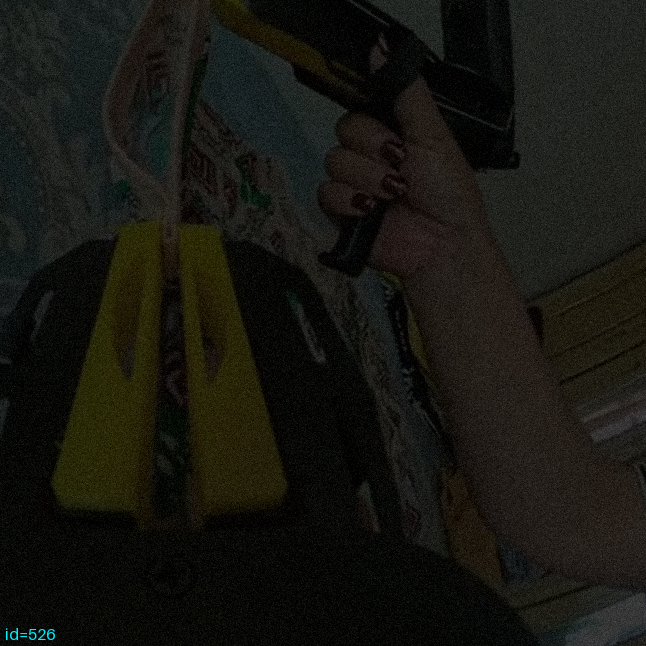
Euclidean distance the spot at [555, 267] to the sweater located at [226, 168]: 76.5 in
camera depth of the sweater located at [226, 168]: 16.1 in
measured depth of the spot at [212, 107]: 17.7 in
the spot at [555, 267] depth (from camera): 76.9 in
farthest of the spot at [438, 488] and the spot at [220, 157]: the spot at [438, 488]
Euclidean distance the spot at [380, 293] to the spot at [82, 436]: 46.0 in
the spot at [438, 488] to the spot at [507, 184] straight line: 36.6 in
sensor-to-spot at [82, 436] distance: 2.6 in
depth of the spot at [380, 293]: 47.7 in
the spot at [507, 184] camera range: 54.4 in
